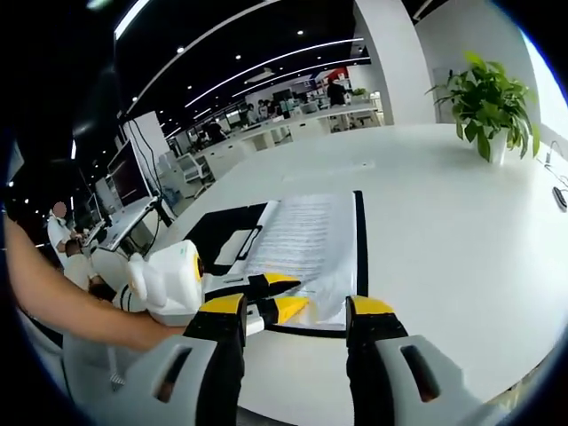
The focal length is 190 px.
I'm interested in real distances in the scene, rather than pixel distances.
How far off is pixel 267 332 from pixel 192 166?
3354 millimetres

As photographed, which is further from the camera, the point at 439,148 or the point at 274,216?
the point at 439,148

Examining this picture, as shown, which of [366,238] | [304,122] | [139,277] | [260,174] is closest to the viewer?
[139,277]

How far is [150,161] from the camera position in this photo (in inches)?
122.53

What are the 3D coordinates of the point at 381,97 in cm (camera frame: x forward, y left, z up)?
(224.0, -139.7, 187.1)

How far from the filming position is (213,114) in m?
4.75

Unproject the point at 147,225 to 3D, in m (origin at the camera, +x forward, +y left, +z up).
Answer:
(1.647, 1.607, -0.098)

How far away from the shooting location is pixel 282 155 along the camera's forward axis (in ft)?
2.87

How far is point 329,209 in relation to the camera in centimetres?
37.2

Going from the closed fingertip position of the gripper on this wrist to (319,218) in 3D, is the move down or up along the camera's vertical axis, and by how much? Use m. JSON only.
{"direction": "up", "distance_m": 0.059}

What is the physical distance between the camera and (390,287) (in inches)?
7.98

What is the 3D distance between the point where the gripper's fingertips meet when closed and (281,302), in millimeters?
87

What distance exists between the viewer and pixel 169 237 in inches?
21.32

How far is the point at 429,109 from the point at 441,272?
2901 mm

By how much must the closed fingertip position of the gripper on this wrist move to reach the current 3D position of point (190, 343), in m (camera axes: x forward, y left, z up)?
(-0.072, 0.044, 0.012)

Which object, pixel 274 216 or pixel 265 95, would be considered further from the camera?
pixel 265 95

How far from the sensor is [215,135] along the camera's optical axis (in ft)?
13.67

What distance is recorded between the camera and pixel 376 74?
1987 millimetres

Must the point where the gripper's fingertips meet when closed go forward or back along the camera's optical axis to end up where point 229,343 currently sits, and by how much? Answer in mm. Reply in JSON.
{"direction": "back", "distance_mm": 65}

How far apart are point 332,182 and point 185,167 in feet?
10.72

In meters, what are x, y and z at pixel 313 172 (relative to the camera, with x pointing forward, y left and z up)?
(0.581, -0.070, 0.141)

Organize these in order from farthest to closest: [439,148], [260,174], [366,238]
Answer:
1. [260,174]
2. [439,148]
3. [366,238]

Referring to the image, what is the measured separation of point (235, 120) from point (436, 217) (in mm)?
5834

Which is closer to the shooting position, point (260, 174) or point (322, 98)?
point (260, 174)

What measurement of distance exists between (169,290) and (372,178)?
18.43 inches

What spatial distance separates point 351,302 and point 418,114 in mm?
2952

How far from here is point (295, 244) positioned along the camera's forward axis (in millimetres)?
315
